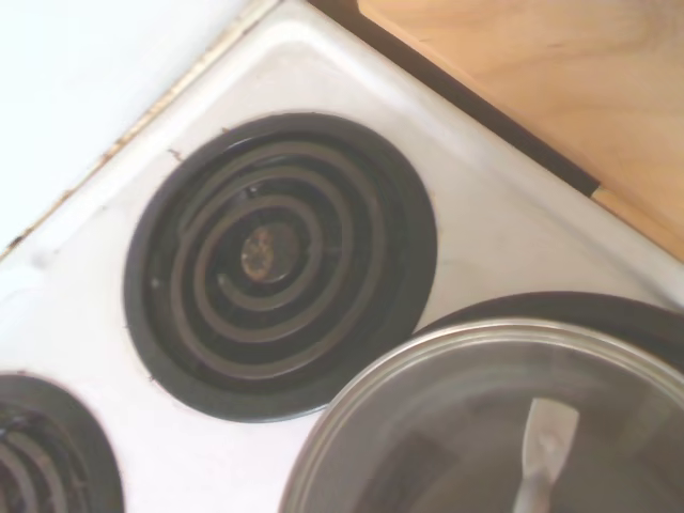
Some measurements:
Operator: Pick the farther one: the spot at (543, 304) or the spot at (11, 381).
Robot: spot at (11, 381)
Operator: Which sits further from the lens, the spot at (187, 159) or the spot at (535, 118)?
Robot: spot at (187, 159)
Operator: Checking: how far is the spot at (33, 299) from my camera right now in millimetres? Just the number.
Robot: 433
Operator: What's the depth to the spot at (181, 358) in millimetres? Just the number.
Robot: 368
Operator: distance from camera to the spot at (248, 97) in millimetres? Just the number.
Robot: 419
